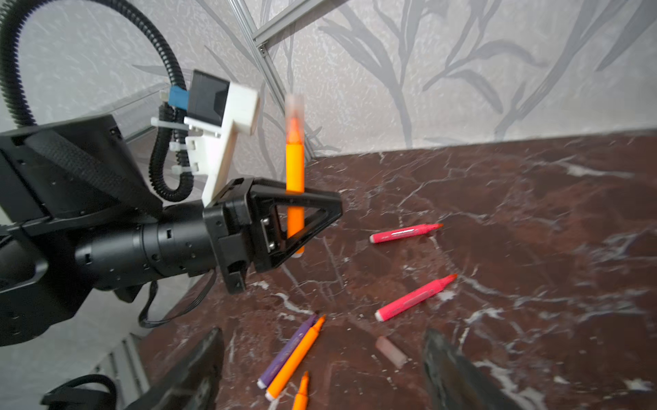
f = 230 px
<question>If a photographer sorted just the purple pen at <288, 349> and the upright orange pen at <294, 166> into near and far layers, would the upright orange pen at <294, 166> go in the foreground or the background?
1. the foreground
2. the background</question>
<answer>1</answer>
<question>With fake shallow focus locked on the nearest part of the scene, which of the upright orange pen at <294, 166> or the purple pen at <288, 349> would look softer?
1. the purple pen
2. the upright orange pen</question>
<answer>1</answer>
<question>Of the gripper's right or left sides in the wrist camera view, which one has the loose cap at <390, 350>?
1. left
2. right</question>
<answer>2</answer>
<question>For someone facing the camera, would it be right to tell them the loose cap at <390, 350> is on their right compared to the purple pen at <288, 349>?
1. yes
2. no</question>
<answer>2</answer>
